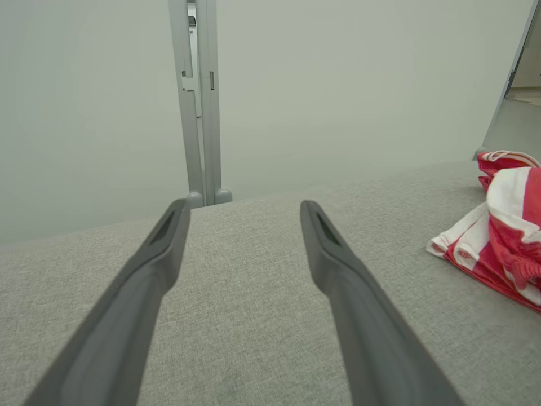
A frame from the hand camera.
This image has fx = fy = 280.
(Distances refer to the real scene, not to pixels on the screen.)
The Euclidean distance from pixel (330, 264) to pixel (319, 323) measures 0.130 meters.
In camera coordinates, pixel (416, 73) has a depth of 0.727 meters.
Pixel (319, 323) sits 0.195 meters from the camera.
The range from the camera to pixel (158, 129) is 0.529 meters.
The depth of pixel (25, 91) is 0.403 meters.
